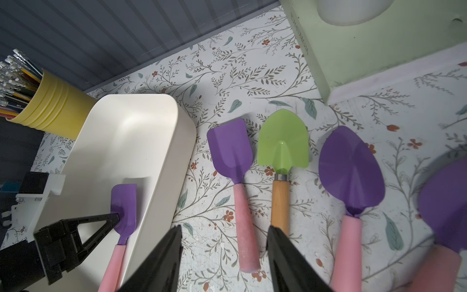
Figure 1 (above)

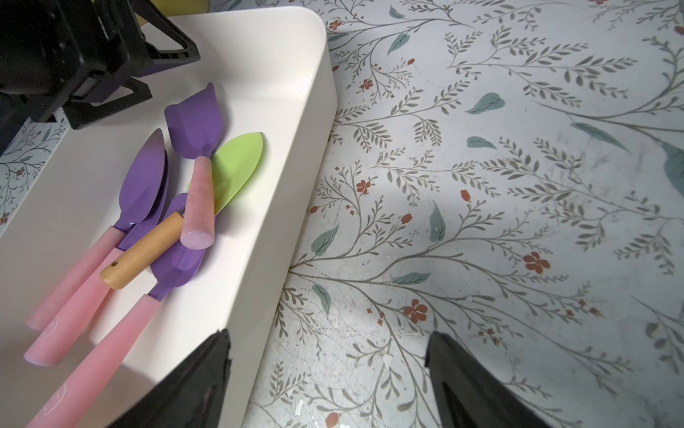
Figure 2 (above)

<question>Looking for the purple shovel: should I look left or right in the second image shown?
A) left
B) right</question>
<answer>A)</answer>
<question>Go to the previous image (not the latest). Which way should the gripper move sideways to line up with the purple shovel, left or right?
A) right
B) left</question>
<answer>A)</answer>
